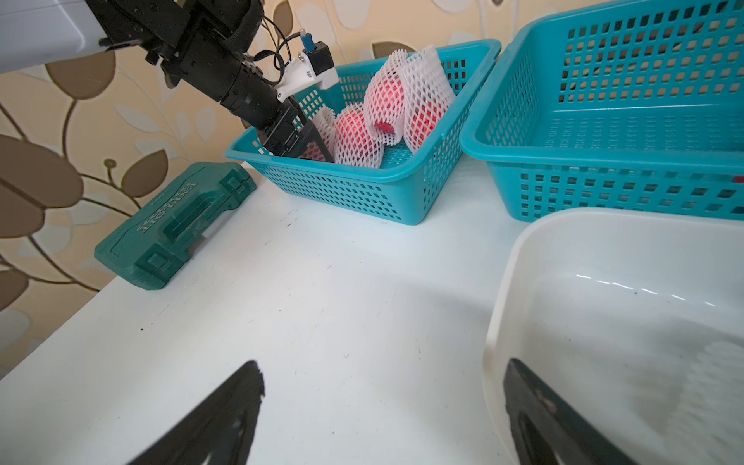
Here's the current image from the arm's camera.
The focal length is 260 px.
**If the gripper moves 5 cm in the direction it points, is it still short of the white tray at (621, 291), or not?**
Yes

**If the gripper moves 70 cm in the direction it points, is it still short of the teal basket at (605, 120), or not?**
No

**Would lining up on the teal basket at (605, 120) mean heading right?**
Yes

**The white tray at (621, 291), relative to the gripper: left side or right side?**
right

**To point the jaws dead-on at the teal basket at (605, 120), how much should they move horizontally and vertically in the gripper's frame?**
27.7 cm to the right, 5.6 cm up

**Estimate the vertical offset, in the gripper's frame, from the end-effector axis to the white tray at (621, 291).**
4.0 cm down

